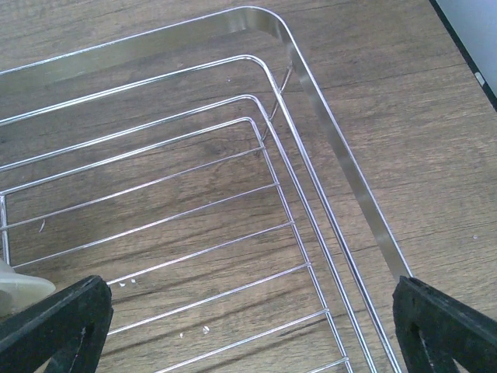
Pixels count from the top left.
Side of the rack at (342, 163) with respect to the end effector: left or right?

right

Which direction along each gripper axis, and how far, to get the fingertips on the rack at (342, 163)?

42 mm to the right, then 21 mm up, then 61 mm forward

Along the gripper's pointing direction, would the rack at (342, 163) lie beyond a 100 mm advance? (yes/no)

no

